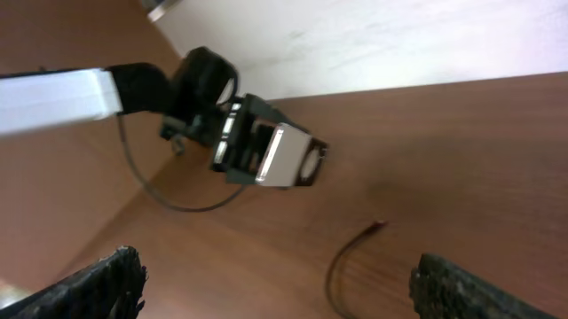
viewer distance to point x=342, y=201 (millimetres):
474
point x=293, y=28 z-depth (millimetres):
670
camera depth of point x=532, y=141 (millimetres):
383
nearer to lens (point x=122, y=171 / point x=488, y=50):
point x=488, y=50
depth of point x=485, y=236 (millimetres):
327
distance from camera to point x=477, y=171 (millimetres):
392
